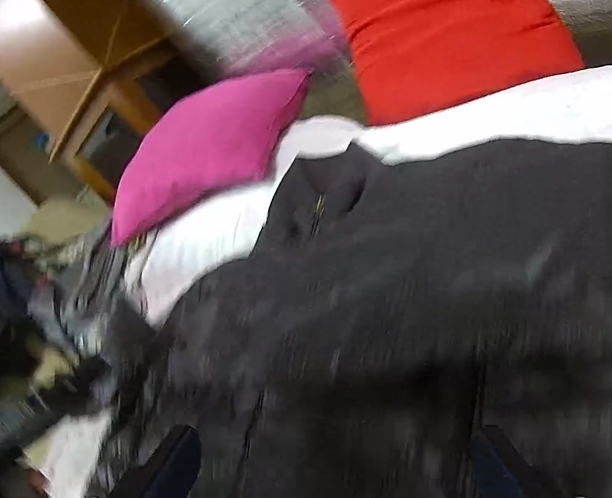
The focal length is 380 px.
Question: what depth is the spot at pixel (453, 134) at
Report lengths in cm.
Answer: 43 cm

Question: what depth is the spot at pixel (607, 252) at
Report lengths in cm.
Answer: 14 cm

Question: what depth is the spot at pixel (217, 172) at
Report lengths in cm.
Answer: 54 cm

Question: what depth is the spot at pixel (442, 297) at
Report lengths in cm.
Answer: 21 cm

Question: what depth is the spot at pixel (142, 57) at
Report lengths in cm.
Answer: 84 cm

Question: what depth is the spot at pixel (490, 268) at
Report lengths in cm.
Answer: 20 cm

